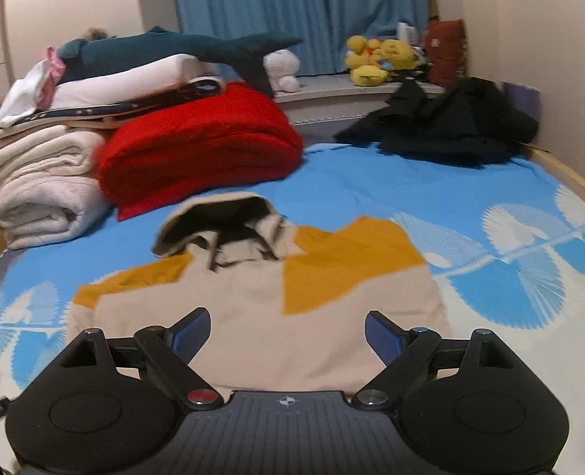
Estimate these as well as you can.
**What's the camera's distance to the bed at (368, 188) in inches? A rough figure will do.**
27 in

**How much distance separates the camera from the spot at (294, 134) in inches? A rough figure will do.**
31 in

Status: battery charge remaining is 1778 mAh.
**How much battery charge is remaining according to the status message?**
The remaining battery charge is 1778 mAh.

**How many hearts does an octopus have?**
An octopus has three hearts.

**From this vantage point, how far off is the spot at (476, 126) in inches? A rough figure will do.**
29 in

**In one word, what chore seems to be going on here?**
Folding

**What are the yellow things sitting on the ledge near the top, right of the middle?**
Stuffed toys

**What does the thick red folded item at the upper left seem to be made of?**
Soft fabric

